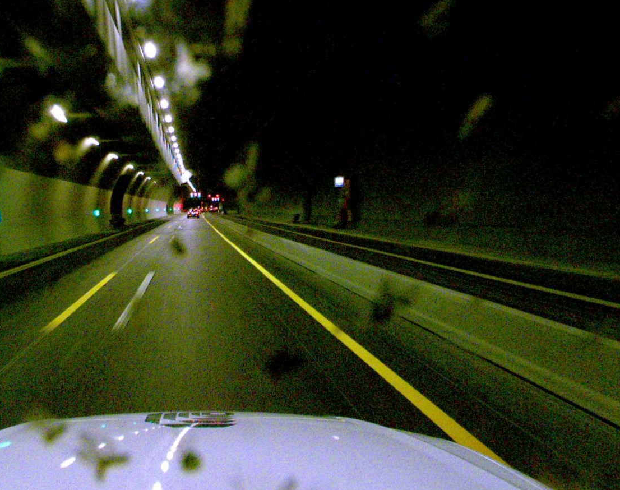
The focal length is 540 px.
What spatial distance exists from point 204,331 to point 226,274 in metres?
5.85

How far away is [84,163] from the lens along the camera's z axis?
27277mm

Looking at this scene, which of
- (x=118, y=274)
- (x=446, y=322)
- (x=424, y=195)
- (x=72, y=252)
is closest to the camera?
(x=446, y=322)

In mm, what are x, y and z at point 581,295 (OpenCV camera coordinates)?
(4234, 765, 10241)

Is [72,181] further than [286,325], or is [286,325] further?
[72,181]

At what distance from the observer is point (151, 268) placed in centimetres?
1345

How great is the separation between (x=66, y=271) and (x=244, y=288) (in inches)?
222

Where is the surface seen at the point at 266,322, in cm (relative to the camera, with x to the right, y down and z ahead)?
(-62, 100, 733)

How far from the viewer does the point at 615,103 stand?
1426 centimetres

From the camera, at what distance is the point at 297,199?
5405 cm

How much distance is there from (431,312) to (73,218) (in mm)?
25323

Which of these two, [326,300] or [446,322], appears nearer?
[446,322]

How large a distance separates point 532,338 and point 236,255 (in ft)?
42.3

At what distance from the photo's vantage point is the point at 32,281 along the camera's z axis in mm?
10731

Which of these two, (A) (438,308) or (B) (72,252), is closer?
(A) (438,308)

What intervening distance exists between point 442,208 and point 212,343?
1910 cm

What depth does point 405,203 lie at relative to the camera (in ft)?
91.1

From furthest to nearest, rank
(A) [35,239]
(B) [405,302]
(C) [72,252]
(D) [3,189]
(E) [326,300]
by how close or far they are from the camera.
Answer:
1. (A) [35,239]
2. (C) [72,252]
3. (D) [3,189]
4. (E) [326,300]
5. (B) [405,302]

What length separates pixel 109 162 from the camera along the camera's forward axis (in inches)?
1308

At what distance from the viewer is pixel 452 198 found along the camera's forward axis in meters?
23.2

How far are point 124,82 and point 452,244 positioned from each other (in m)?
13.2

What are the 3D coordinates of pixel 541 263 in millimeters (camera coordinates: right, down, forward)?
(5490, 394, 15286)

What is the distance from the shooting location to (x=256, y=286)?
413 inches
